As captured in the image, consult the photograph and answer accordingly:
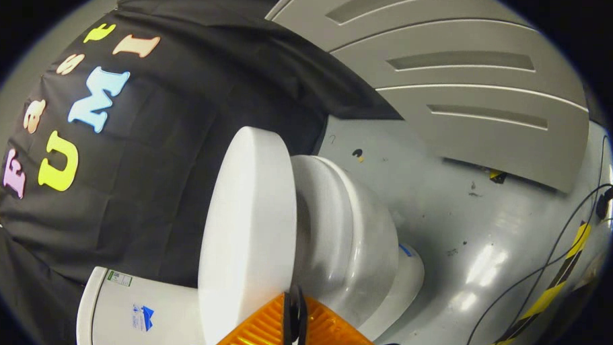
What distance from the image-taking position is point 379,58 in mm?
243

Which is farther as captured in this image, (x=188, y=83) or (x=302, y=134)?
(x=302, y=134)

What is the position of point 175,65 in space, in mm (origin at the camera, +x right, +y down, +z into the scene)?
(-563, -578, 743)

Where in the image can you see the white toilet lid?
(247, 222)

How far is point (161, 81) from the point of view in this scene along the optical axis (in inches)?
28.87

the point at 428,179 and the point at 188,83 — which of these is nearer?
the point at 428,179

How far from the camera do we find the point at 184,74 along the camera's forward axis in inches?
30.28

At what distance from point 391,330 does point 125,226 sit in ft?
3.61

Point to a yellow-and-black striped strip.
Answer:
[557, 280]

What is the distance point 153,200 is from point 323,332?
0.97 meters

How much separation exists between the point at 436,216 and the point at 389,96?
1.020 ft

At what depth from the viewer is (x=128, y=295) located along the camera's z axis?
0.25m

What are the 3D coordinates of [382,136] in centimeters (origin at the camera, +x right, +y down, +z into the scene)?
(23.9, -13.8, 66.4)

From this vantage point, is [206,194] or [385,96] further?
[206,194]

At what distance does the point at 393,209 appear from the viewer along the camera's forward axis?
52.3 centimetres

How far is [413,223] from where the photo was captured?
1.517 ft

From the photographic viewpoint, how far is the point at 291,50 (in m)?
0.77

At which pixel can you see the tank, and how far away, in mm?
(136,323), 198 mm

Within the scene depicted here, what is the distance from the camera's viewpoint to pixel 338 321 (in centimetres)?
8.8

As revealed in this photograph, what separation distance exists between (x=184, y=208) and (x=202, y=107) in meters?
0.50

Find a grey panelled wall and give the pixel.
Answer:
[453,60]
